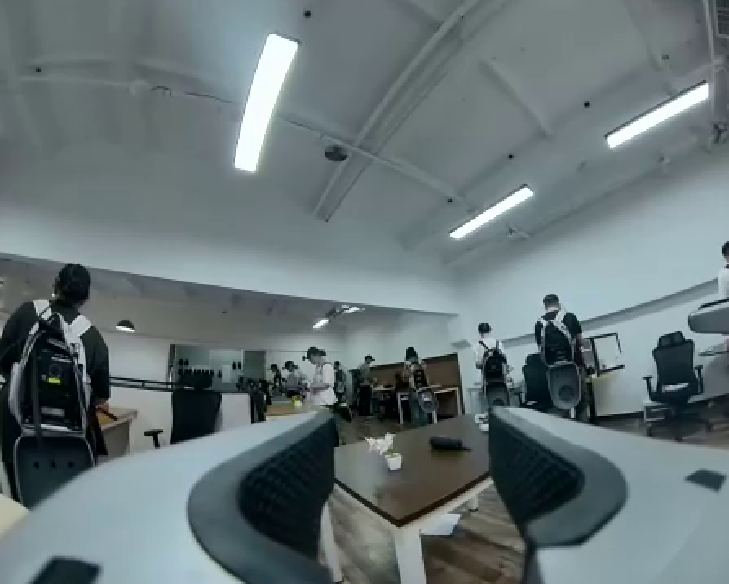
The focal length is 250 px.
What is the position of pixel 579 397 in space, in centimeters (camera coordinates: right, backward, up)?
(192.8, -162.0, -100.4)

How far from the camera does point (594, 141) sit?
1.823m

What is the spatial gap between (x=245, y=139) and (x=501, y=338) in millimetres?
4306

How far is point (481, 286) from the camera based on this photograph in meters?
4.183

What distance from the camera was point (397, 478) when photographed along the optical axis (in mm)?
725

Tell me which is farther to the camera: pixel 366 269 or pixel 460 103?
pixel 366 269

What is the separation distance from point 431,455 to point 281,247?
3.015 m

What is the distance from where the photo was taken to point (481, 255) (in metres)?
4.261

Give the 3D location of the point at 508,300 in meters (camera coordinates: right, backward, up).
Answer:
(2.398, -3.675, -0.158)

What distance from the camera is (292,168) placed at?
9.729 feet

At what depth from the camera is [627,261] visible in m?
2.077

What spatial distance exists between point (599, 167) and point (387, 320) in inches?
210.43

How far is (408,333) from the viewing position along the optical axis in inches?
229.41

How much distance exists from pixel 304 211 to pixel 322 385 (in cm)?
249.6

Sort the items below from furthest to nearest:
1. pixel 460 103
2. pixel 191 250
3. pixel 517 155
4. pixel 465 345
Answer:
pixel 465 345 → pixel 191 250 → pixel 517 155 → pixel 460 103

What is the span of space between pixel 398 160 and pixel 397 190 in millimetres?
539

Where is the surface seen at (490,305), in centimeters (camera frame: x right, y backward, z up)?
(221.7, -398.5, -25.5)

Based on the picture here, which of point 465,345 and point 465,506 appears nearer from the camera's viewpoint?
point 465,506

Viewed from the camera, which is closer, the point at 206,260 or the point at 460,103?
the point at 460,103

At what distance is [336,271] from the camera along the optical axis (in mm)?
3540

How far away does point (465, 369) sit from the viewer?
435.9 cm

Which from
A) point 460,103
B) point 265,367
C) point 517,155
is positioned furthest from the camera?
point 265,367

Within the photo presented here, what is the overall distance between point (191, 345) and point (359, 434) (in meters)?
3.948
